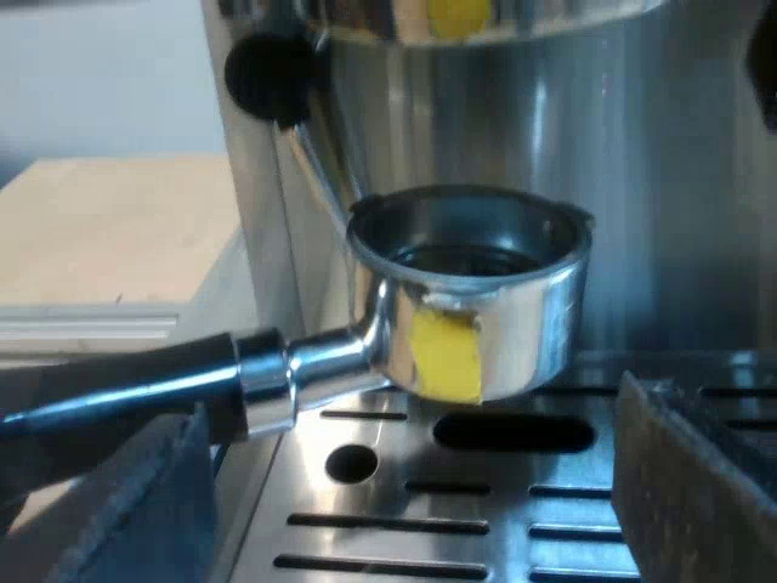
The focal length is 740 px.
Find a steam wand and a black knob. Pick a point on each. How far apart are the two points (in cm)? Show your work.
Steam wand: at (313, 171), depth ~ 25.5 cm
Black knob: at (267, 73), depth ~ 23.7 cm
Gap across the image ~ 3.0 cm
Depth gap = 25.5 - 23.7 = 1.8 cm
Total distance = sqrt(gap across the image**2 + depth gap**2) = sqrt(3.0**2 + 1.8**2) = 3.5 cm
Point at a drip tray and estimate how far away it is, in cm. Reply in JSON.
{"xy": [486, 511], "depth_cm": 24.0}
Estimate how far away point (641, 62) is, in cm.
24.0
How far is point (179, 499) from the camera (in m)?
0.095
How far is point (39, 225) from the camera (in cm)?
57.7
